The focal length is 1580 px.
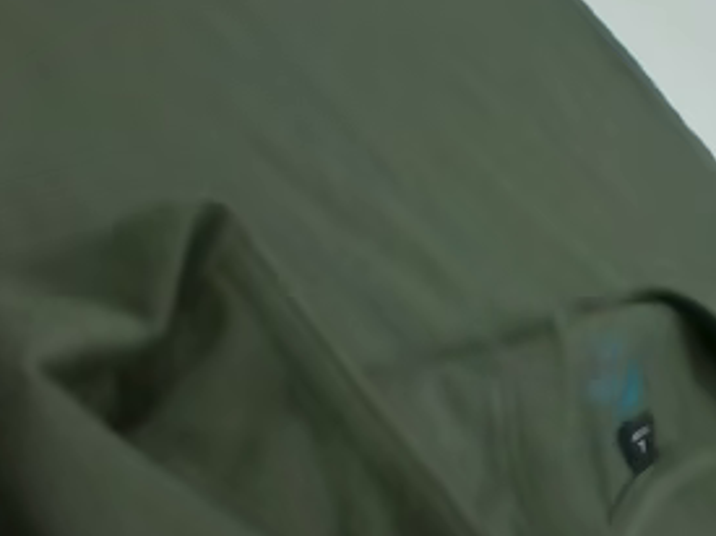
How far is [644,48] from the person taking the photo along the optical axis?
0.695m

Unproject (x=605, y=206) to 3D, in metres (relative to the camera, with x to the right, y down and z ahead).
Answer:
(0.087, -0.022, 0.556)

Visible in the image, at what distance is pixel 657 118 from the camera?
2.106 ft

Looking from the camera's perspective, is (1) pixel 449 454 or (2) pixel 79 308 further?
(1) pixel 449 454

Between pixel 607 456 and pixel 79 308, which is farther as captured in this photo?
pixel 607 456

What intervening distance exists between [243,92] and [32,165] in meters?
0.096

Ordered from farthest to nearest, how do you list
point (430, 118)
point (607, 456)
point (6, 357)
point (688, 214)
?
point (688, 214) → point (430, 118) → point (607, 456) → point (6, 357)

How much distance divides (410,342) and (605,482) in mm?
70

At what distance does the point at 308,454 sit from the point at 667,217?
0.259 meters

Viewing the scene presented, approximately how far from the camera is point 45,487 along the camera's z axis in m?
0.296

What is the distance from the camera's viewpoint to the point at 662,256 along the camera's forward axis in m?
0.557

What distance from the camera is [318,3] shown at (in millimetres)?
519

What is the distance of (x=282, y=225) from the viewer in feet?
1.381

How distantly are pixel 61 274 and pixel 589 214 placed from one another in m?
0.240

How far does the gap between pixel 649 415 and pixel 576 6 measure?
0.245m

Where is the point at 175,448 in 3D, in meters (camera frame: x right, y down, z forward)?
(-0.039, 0.039, 0.343)

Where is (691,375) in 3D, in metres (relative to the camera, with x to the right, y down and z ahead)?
(0.108, 0.035, 0.508)

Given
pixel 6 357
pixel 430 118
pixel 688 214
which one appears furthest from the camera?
pixel 688 214

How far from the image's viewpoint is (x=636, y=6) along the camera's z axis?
0.723m

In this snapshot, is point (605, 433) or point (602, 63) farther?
point (602, 63)

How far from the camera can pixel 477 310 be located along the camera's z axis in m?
0.454

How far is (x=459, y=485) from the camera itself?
393 mm
